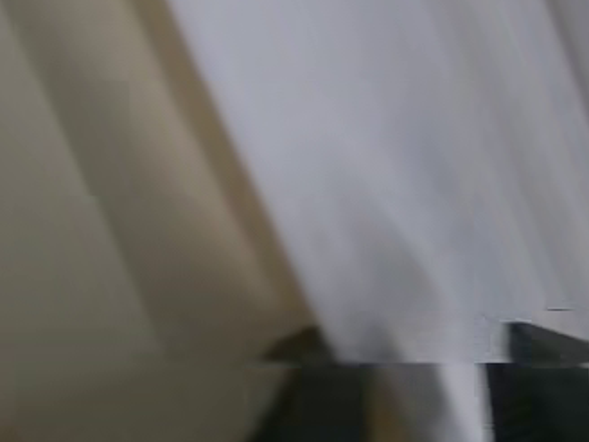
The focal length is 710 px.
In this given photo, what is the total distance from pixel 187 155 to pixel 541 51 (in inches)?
3.86

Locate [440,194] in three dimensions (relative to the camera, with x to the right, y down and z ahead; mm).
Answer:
(26, -5, 126)

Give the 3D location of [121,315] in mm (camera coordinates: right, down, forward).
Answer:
(-22, 12, 91)

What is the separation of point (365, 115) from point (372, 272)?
0.090 ft

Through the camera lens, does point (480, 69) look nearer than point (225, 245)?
No

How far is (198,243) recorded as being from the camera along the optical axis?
94mm

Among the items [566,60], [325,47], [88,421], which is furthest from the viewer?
[566,60]

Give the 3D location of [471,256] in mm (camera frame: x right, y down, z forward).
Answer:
(32, 6, 127)

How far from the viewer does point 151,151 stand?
9.6 cm

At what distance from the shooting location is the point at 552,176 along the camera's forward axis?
0.15 m

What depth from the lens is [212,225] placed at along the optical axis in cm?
9.6

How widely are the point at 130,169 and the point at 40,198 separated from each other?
12 mm

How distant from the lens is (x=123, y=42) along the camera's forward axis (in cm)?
10.1

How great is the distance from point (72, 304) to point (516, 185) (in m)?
0.09

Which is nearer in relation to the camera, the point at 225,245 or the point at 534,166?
the point at 225,245

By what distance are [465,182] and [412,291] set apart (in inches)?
1.20

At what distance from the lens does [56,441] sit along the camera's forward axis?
0.08 meters

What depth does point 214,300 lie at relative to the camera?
94mm

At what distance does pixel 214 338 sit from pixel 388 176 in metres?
0.04

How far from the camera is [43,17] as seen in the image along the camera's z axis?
0.313ft

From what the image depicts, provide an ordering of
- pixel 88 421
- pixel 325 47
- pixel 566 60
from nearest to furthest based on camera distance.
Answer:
pixel 88 421 < pixel 325 47 < pixel 566 60

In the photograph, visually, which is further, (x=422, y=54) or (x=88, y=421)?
(x=422, y=54)

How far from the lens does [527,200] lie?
145 millimetres
